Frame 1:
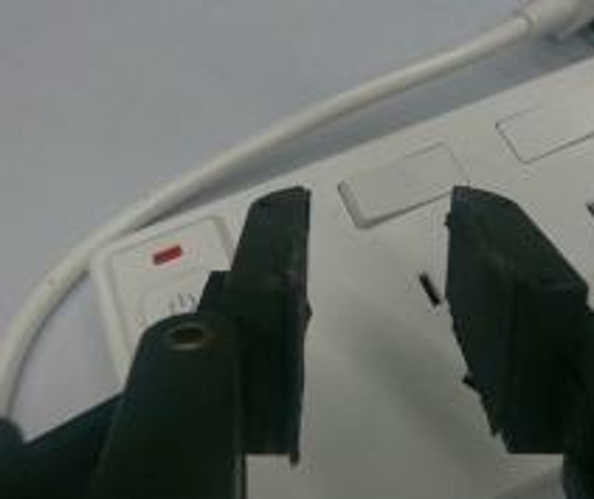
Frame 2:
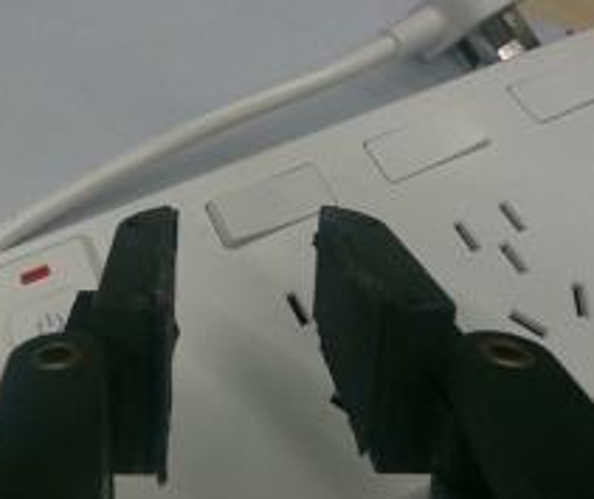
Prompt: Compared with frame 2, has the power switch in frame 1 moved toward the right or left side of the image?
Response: right

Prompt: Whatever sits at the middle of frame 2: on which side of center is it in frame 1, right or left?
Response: right

